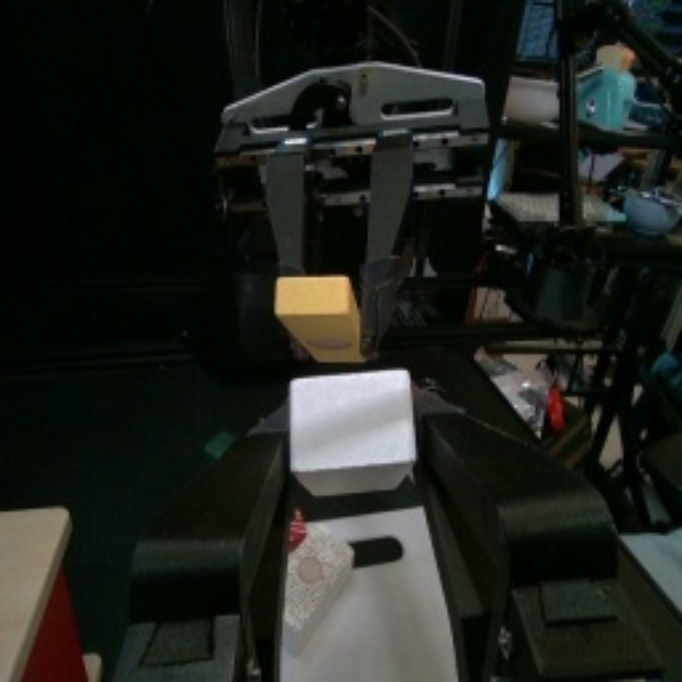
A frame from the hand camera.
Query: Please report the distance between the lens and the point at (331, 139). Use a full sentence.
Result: As far as I can tell, the point at (331, 139) is 0.213 m from the camera.
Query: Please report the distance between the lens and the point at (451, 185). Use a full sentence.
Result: As far as I can tell, the point at (451, 185) is 0.217 m from the camera.
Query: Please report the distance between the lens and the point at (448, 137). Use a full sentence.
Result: As far as I can tell, the point at (448, 137) is 0.205 m from the camera.
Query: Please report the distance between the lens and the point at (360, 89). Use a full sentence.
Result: As far as I can tell, the point at (360, 89) is 0.210 m from the camera.
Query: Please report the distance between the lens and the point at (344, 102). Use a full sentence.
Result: As far as I can tell, the point at (344, 102) is 0.212 m from the camera.
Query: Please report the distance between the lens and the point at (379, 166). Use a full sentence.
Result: As far as I can tell, the point at (379, 166) is 0.205 m from the camera.
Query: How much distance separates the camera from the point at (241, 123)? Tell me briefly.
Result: The point at (241, 123) sits 0.224 m from the camera.
